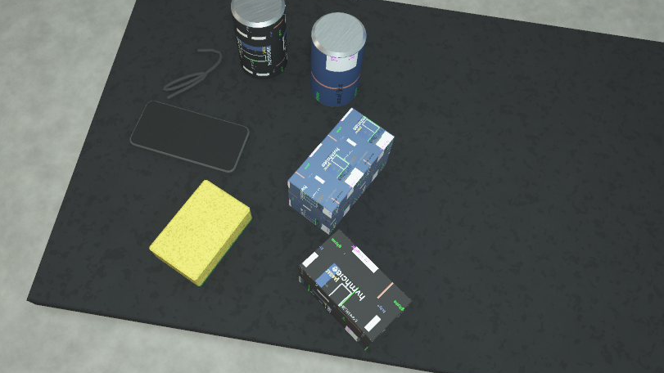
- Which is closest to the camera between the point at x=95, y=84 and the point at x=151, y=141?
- the point at x=151, y=141
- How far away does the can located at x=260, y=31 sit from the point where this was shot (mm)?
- 692 millimeters
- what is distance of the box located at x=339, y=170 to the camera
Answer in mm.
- 658 millimeters
